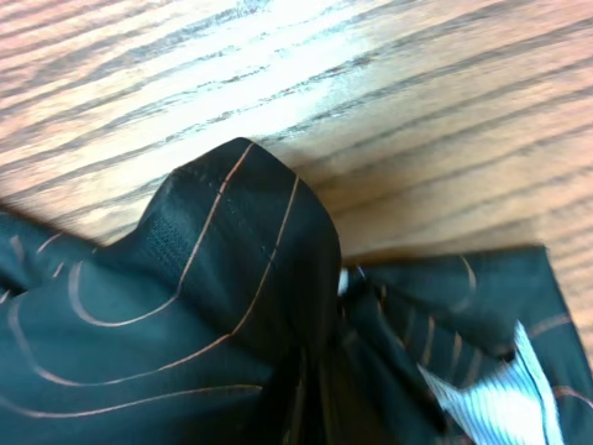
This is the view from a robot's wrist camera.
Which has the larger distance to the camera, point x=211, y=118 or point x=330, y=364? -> Point x=211, y=118.
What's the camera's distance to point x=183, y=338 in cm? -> 13.0cm.
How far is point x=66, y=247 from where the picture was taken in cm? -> 12.8cm.
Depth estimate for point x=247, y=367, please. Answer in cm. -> 13.0cm.
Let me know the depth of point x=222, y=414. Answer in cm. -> 13.5cm.
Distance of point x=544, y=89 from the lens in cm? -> 11.5cm.
